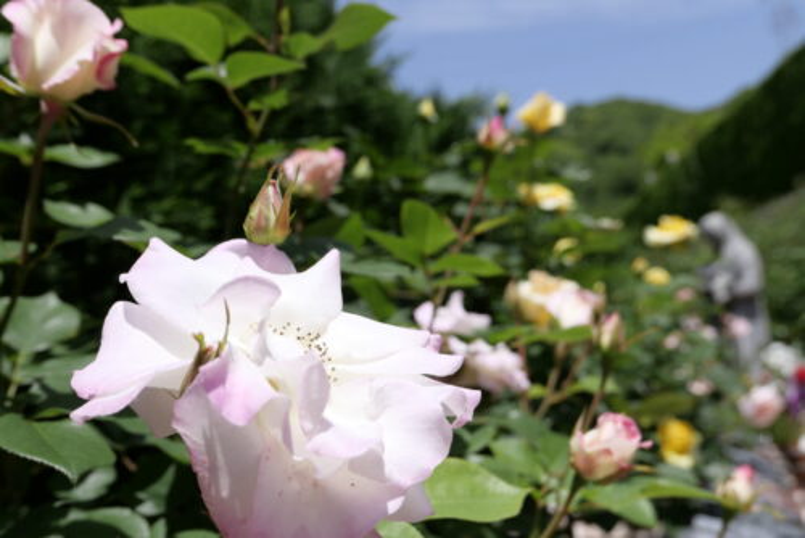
the pink rose bud near 606,446 to the spot at 44,29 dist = 37.9 cm
more distant of the pink rose bud near 606,446 / the spot at 305,405 = the pink rose bud near 606,446
straight-line distance the spot at 305,405 to the spot at 208,411 = 3.8 cm
